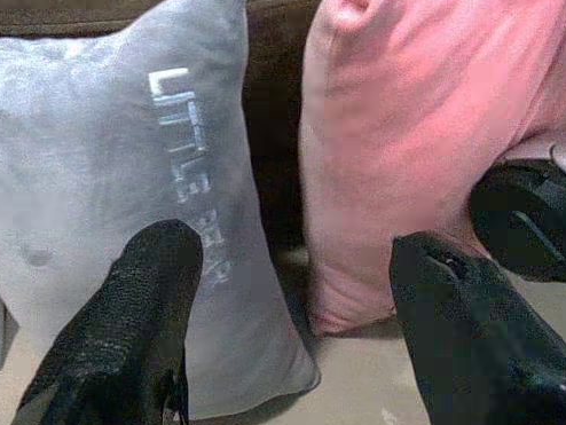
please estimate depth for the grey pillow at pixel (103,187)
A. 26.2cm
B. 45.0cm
A. 26.2cm
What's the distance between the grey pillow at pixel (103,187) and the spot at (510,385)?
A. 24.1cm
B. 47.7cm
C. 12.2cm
A. 24.1cm
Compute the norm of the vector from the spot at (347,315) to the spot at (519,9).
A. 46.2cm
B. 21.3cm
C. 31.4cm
C. 31.4cm
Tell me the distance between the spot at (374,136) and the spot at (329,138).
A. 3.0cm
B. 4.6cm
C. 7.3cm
A. 3.0cm
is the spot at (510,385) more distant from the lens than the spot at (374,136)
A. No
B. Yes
A. No
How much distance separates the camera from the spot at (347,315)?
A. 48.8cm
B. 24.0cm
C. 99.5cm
A. 48.8cm
